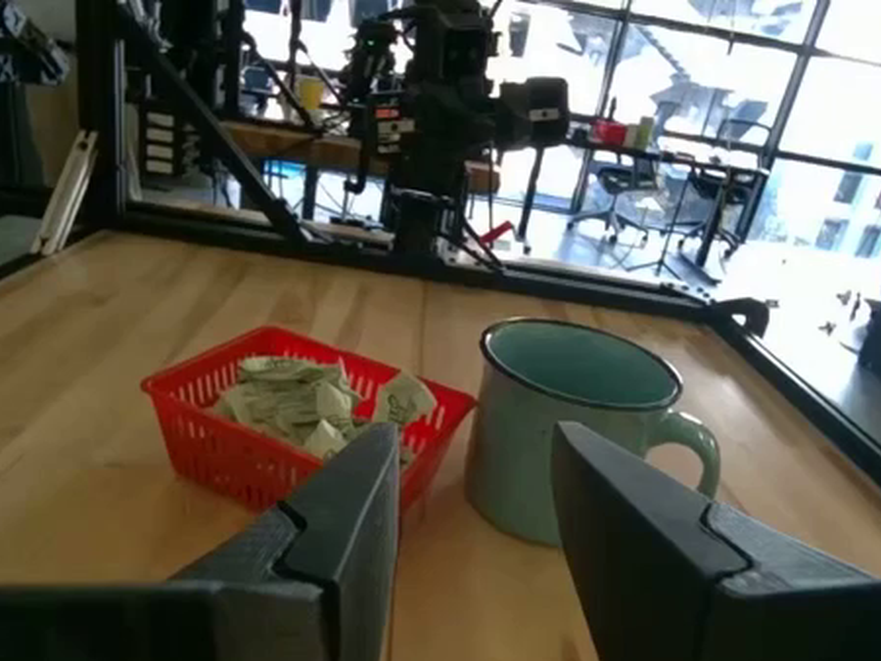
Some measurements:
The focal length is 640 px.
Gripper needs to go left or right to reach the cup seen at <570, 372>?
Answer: For alignment with the cup seen at <570, 372>, the direction of travel is right.
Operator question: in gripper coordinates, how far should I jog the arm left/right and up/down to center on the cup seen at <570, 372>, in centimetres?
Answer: To center the cup seen at <570, 372> on the tool axis, the gripper moves 7.7 cm right and 9.6 cm down.
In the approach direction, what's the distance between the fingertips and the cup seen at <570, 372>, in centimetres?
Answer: The approach depth from the fingertips to the cup seen at <570, 372> is about 26.8 cm.
